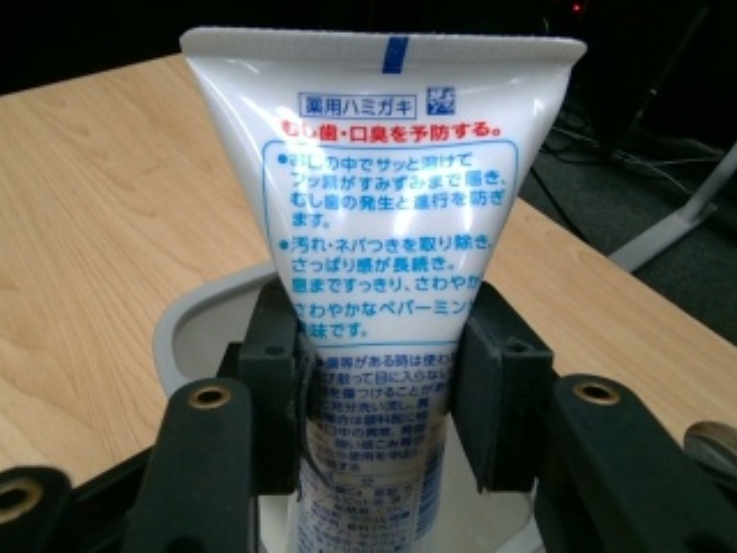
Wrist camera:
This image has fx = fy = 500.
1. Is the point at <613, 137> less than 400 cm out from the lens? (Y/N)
Y.
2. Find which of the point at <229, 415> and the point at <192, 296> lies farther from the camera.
point at <192, 296>
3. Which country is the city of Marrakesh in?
Marrakesh is in Morocco.
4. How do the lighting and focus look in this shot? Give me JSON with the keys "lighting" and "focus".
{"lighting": "The tube and table are lit, with some shine on the tube, while the background is dark", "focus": "Slightly soft and grainy, but much of the larger printed text is legible"}
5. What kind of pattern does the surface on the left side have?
Light wood grain
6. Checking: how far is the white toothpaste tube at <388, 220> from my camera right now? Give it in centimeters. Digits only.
7.8
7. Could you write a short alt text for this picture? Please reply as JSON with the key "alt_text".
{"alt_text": "A black gripper holds a white tube with Japanese writing on it above a light wooden surface."}
